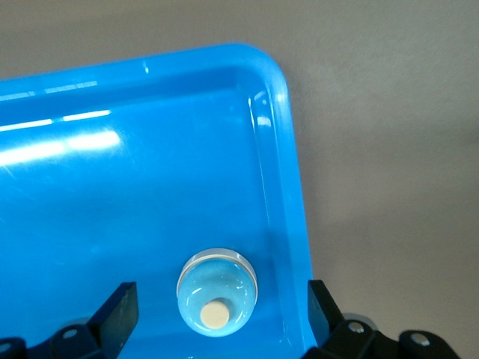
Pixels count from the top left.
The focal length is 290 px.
Getting the TCP in line with the light blue bell near <216, 301> takes 6 millimeters to the left and 29 millimeters down.
Along where the gripper points, the separation between its tips and the light blue bell near <216, 301> is 35 millimeters.
